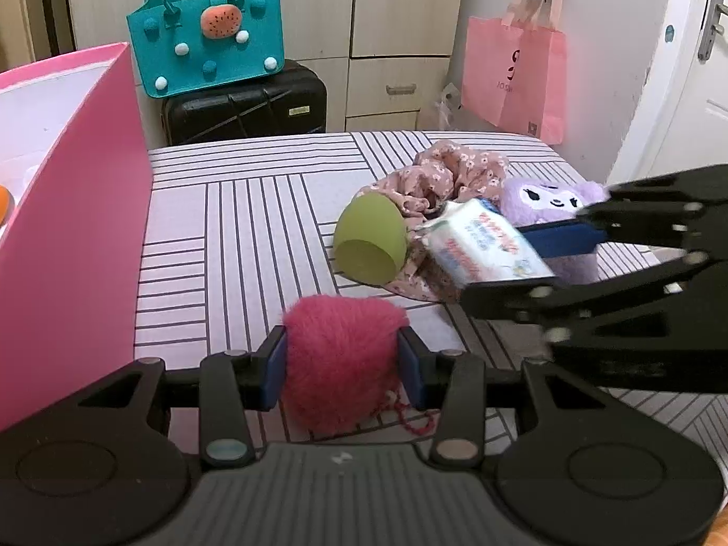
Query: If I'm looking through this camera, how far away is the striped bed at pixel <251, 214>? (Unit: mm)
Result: Its depth is about 246 mm.
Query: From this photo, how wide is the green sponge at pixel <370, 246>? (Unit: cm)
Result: 3.9 cm wide.
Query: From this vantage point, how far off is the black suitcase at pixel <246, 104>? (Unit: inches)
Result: 28.4 in from the camera.
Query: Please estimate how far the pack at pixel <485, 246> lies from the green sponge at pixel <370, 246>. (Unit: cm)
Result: Around 5.6 cm, point to point.
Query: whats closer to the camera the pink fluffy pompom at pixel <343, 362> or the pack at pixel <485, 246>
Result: The pink fluffy pompom is nearer the lens.
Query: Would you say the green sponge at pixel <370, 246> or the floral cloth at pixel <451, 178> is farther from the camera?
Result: The floral cloth is further away.
